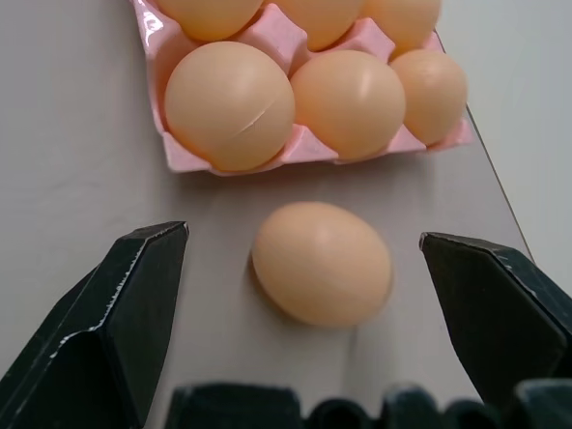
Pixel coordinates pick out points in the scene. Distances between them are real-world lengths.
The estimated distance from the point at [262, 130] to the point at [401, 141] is 6.5cm.
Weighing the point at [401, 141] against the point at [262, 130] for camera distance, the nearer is the point at [262, 130].
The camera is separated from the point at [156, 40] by 11.3cm.
